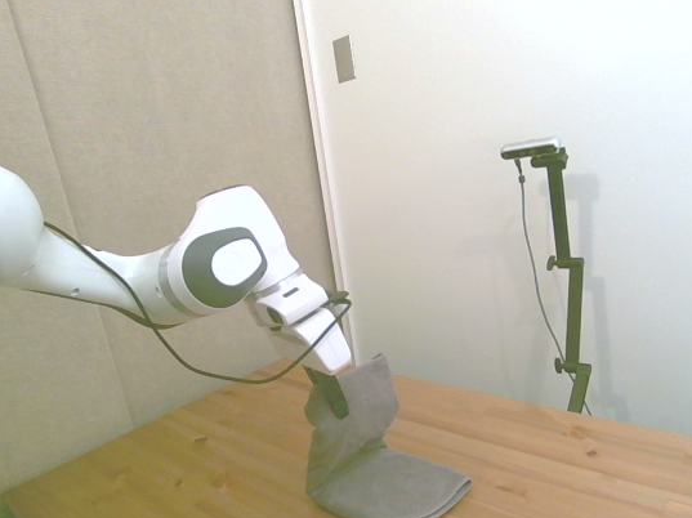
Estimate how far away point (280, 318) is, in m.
0.62
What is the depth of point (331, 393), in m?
0.72
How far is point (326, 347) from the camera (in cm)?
61.8
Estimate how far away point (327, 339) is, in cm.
62.0
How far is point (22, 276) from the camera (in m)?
0.47
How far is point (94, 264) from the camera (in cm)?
57.7
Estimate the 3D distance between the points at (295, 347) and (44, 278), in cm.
29.9
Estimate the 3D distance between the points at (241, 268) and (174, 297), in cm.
8.0
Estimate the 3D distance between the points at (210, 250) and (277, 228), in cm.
11.7
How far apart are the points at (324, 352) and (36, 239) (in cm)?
31.4
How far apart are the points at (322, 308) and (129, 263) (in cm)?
23.8
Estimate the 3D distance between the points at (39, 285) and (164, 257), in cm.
12.3
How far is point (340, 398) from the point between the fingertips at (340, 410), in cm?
2.3
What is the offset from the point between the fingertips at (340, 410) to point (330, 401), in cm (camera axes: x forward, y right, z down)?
-2.2, -1.3, -1.8
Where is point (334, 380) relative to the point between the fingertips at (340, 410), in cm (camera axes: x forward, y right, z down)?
-2.6, -0.8, -4.7
